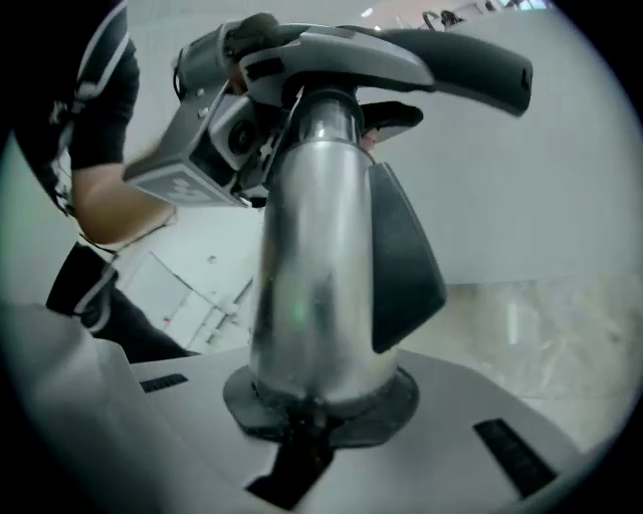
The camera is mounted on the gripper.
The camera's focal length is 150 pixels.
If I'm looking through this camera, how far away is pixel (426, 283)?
102 mm

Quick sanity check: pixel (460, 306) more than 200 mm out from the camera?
yes

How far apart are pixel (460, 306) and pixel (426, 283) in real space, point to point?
450 mm

